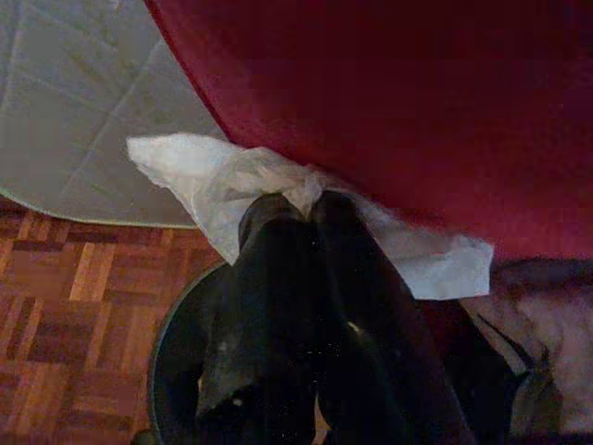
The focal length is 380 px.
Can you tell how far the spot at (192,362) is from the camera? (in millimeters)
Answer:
475 mm.
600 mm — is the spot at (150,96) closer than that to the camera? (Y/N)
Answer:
Y.
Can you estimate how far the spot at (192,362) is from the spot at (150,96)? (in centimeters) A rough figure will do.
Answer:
33 cm.
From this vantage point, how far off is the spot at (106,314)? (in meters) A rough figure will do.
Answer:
0.72 m.
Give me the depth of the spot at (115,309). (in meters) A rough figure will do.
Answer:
0.73 m.
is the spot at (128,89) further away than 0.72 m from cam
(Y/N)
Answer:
N.
